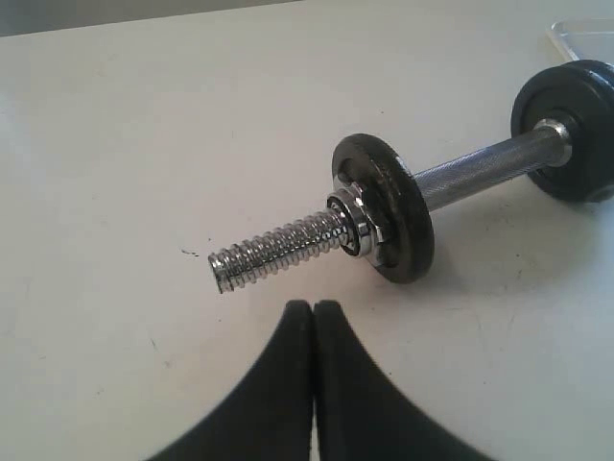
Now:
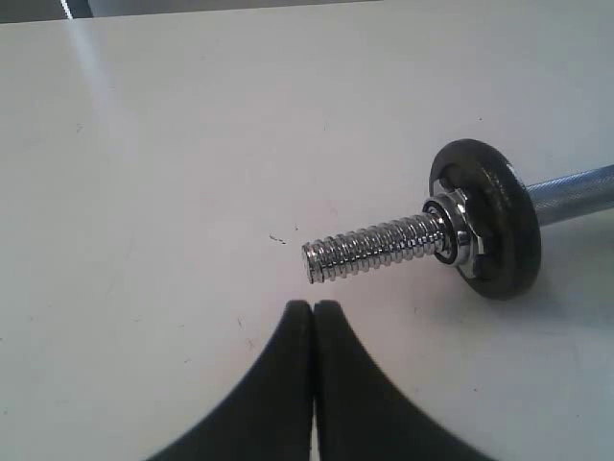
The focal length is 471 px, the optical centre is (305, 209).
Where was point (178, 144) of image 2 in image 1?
[76, 165]
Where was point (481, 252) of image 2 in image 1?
[380, 240]
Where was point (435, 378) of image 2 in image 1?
hidden
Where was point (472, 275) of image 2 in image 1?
[377, 263]
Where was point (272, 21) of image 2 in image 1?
[171, 29]
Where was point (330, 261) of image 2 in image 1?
[236, 269]
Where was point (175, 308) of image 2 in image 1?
[81, 340]
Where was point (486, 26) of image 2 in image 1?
[380, 22]
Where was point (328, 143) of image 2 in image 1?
[235, 149]
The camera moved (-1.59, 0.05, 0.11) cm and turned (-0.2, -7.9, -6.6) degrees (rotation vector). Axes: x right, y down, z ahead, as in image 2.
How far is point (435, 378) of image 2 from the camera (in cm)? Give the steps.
In image 1: hidden, so can't triangulate
Estimated depth: about 22.4 cm
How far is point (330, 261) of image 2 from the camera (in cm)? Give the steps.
In image 1: (236, 269)
Lens distortion: small
Without the rotation = (236, 269) rotated by (0.2, 7.9, 6.6) degrees = (295, 262)
Disparity in x = 295 - 330 = -35 px
Pixels from centre = 295 - 305 = -10 px
Depth = (focal length * move right - pixels from centre * move ahead) / disparity = (471 * (-1.59) - (-10) * 0.11) / (-35) = (-748.89 - (-1.1)) / (-35) = -747.79 / (-35) = 21.4 cm
